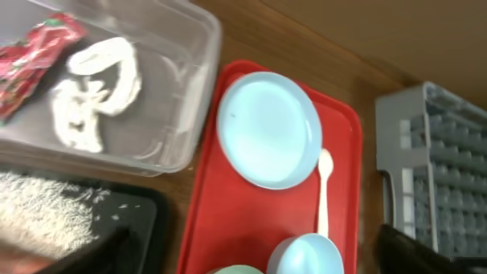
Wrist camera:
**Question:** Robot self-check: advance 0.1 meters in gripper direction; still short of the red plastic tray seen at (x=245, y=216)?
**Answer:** yes

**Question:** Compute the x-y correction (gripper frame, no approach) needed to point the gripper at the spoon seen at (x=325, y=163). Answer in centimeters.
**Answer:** 11.9 centimeters right / 15.6 centimeters down

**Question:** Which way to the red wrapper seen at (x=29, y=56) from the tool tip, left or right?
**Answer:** left

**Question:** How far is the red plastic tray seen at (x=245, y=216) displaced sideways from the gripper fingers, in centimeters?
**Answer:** 1.7 centimeters left

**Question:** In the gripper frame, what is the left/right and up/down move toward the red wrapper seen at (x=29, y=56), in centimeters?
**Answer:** 24.1 centimeters left / 3.7 centimeters up

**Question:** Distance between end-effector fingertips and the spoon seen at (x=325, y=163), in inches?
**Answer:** 14.9 inches

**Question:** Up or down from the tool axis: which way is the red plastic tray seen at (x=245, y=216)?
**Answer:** down

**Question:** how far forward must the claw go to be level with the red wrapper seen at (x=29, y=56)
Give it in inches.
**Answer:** 8.5 inches

